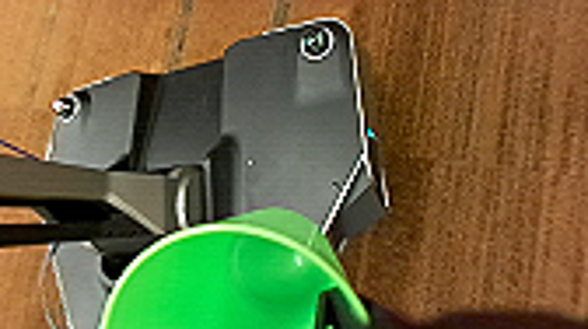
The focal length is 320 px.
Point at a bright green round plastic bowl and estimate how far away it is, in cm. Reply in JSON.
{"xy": [236, 274], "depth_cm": 17.4}
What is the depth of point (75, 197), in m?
0.349
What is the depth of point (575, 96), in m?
0.605
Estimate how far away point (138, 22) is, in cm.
102.9
